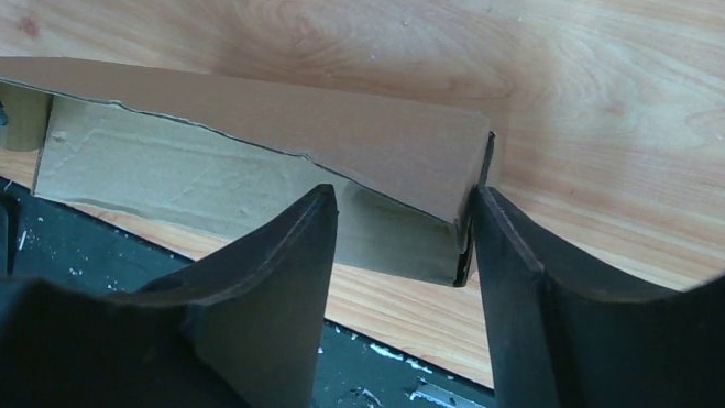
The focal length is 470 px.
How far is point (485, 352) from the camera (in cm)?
26.2
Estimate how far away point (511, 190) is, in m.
0.239
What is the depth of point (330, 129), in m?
0.159
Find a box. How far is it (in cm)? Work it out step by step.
Position in the image: (188, 150)
Edge pixels: (196, 229), (223, 77)
Span in pixels = sqrt((223 - 196)^2 + (229 - 77)^2) = 154 px
Actual span ≈ 5.9 cm
Distance = focal length * actual span / span in pixels = 470 * 5.9 / 154 = 18.0 cm
